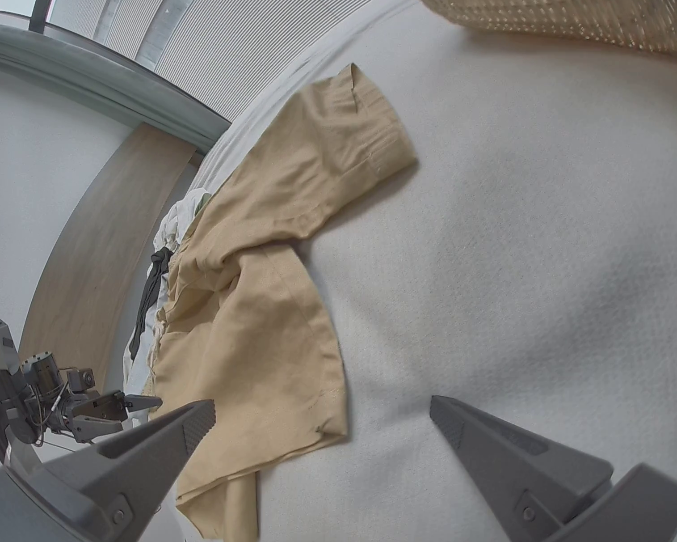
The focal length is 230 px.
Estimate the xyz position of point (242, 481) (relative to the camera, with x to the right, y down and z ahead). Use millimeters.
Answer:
(-58, 130, 102)

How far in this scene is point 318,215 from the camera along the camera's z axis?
0.15 meters

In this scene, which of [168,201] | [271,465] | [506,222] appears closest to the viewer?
[506,222]

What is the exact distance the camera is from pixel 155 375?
0.27 m

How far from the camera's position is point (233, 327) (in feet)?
0.42

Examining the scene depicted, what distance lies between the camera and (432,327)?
8.2 centimetres

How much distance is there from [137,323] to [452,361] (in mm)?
705

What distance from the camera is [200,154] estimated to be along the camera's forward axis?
121.6cm

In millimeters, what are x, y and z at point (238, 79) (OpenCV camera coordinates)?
(-486, -992, 928)

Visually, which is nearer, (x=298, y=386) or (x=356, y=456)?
(x=356, y=456)

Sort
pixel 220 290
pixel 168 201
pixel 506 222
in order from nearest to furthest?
1. pixel 506 222
2. pixel 220 290
3. pixel 168 201

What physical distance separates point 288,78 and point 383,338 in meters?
0.70

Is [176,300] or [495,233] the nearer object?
[495,233]

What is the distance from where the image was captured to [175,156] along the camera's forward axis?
1.06 m

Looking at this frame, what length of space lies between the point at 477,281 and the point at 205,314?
10.31 inches

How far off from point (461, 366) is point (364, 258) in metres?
0.07

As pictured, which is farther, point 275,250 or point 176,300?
point 176,300

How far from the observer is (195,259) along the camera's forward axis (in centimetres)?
19.4

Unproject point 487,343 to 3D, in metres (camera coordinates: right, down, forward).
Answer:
(0.050, 0.023, 0.067)

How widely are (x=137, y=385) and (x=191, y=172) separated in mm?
1263

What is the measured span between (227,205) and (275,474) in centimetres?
22.7

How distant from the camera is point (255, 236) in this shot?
0.479 ft

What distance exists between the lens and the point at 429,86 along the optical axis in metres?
0.13
